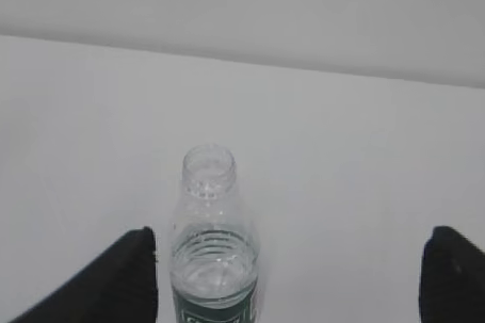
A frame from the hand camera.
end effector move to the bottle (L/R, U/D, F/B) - Left by 42 mm, down by 123 mm and forward by 157 mm
